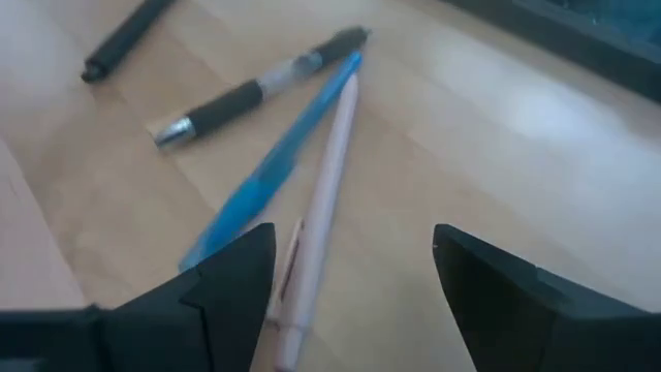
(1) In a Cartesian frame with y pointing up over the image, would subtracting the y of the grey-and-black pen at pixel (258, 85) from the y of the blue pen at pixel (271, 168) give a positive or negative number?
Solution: negative
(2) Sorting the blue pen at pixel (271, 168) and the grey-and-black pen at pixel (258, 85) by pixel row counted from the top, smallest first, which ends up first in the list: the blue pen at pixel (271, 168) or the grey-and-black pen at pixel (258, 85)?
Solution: the grey-and-black pen
